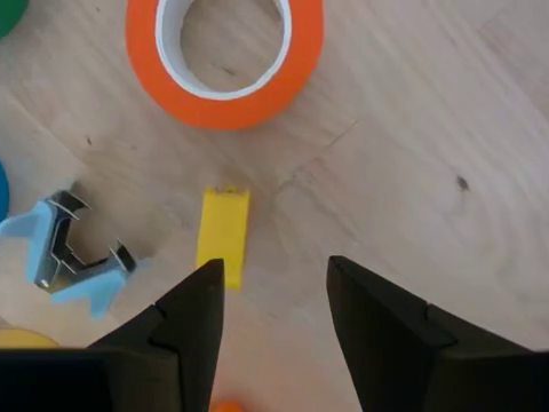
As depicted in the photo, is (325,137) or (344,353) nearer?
(344,353)

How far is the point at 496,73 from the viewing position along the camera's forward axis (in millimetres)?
141

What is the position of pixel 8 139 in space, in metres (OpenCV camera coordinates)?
(-0.117, -0.029, 0.150)

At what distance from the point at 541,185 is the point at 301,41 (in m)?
0.110

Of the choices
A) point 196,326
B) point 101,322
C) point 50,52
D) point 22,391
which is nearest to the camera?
point 22,391

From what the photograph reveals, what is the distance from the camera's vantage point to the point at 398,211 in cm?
15.6

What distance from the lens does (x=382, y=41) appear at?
139 millimetres

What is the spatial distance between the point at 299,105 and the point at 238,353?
0.389 ft

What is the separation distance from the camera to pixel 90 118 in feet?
0.484

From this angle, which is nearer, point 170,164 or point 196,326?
point 196,326

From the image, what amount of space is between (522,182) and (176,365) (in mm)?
150

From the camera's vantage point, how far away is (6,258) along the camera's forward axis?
16.5 centimetres

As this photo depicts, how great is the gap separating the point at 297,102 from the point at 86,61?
86 millimetres

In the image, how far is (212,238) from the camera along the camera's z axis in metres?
0.143

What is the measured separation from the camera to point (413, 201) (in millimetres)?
155

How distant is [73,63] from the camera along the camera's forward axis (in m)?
0.142

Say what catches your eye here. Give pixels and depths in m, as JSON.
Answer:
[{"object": "orange tape", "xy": [224, 52], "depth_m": 0.140}, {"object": "light-blue staple remover", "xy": [40, 238], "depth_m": 0.136}]

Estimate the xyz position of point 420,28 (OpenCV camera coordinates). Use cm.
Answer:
(5.2, -6.4, 13.7)
